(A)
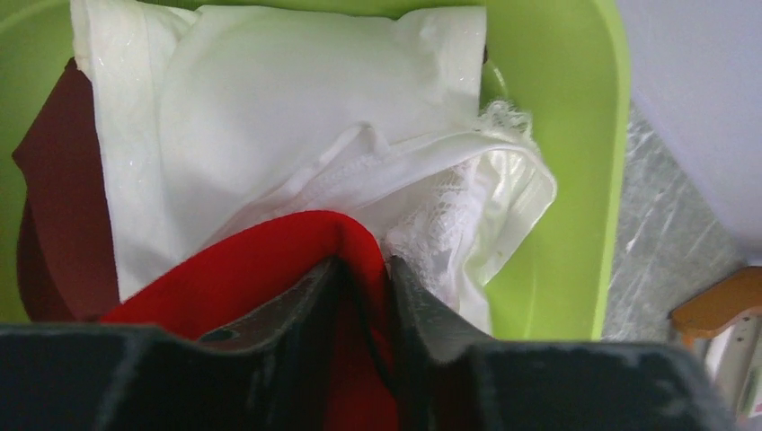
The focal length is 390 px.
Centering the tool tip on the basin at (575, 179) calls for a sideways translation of 109 millimeters to the right.
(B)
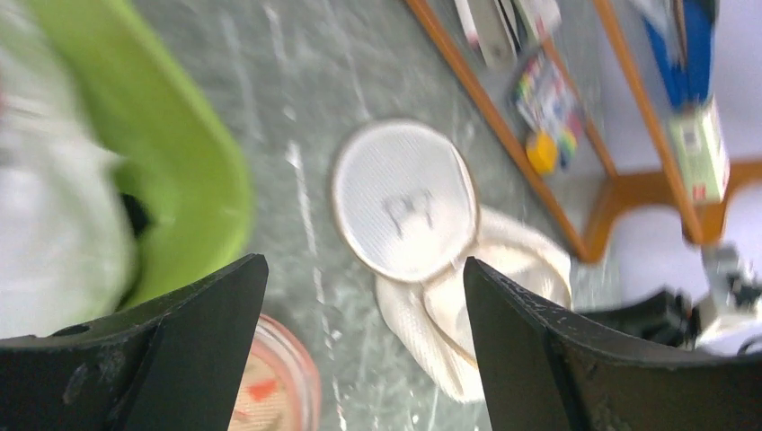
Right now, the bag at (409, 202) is 252 millimeters from the gripper tips.
